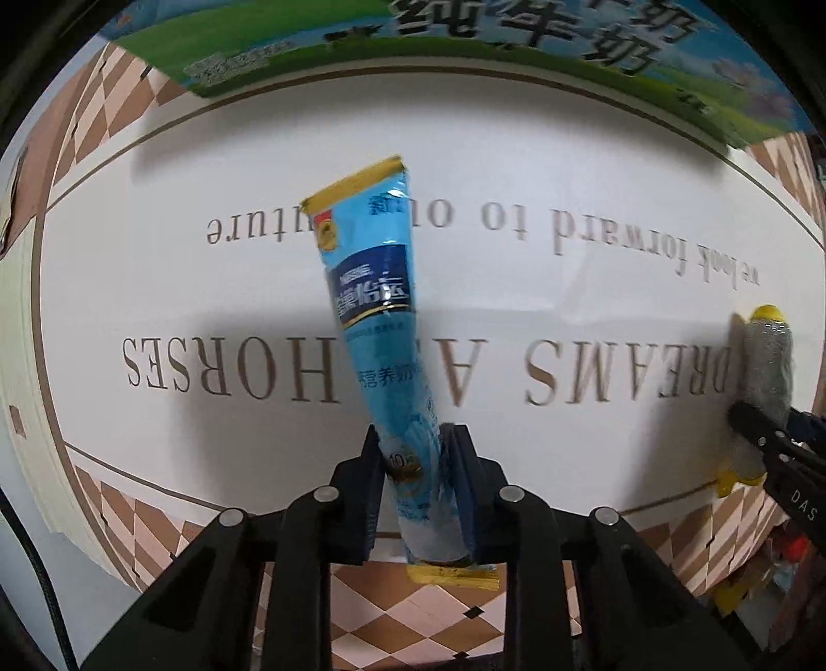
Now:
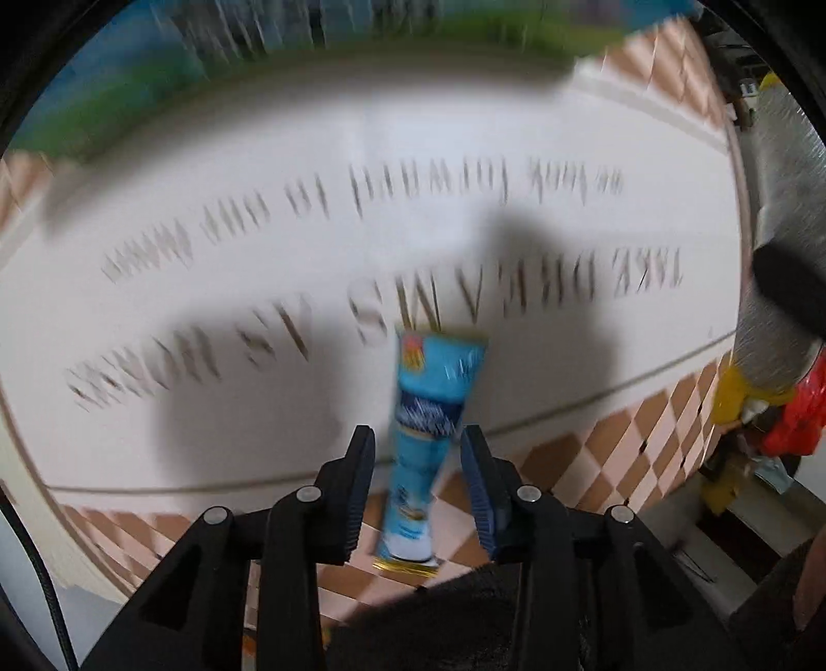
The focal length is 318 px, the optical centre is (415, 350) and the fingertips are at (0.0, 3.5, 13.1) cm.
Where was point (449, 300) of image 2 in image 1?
[619, 370]
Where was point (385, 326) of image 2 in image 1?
[555, 387]
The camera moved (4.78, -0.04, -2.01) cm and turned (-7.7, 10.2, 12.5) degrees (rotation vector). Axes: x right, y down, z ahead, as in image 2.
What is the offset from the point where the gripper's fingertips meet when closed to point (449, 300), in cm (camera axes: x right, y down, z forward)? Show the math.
Same point in image 1: (619, 370)
Lens distortion: too large to triangulate
Depth by eye ≈ 14.8 cm
Right of the camera = (x - centre x) * depth / focal length = (449 - 415) * 14.8 / 318 = 1.6 cm
Down from the camera = (y - centre y) * depth / focal length = (300 - 350) * 14.8 / 318 = -2.3 cm
Offset = (right, down, depth) - fingertips = (1.6, -2.3, 14.8) - (0.0, 3.5, 13.1) = (1.6, -5.8, 1.7) cm
Would closing now pinch that exact spot? no
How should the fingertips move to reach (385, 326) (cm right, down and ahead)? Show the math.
Same point in image 1: (555, 387)
Lens distortion: too large to triangulate
Depth by eye ≈ 14.6 cm
Right of the camera = (x - centre x) * depth / focal length = (385 - 415) * 14.6 / 318 = -1.4 cm
Down from the camera = (y - centre y) * depth / focal length = (326 - 350) * 14.6 / 318 = -1.1 cm
Offset = (right, down, depth) - fingertips = (-1.4, -1.1, 14.6) - (0.0, 3.5, 13.1) = (-1.4, -4.6, 1.5) cm
Would closing now pinch that exact spot? no
